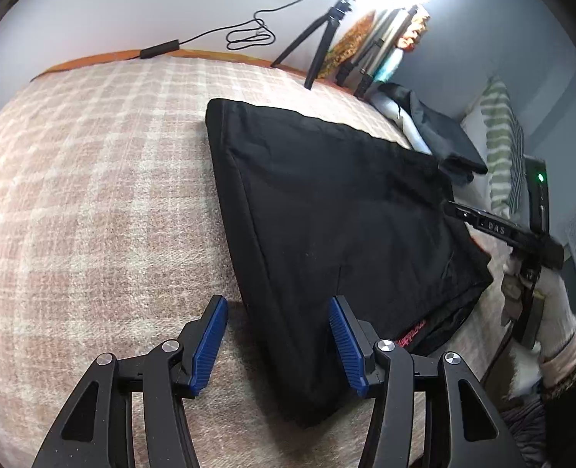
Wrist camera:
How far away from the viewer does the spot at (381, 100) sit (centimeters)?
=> It's roughly 43.0 centimeters from the lens.
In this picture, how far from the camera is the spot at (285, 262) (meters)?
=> Roughly 0.131 meters from the viewpoint.
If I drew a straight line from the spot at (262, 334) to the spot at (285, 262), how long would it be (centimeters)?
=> 4.3 centimeters or so.
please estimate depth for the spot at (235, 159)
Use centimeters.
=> Approximately 15.9 centimeters.
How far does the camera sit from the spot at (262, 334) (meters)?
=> About 0.104 meters.
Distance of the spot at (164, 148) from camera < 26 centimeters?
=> yes
